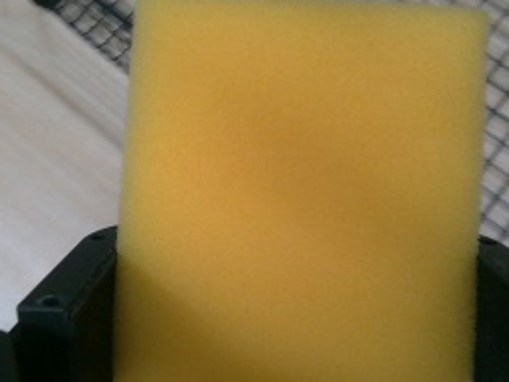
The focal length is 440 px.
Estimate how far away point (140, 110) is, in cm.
8.2
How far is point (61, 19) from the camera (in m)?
0.260
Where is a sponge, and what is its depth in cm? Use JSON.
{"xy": [299, 227], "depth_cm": 8.1}
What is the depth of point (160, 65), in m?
0.082
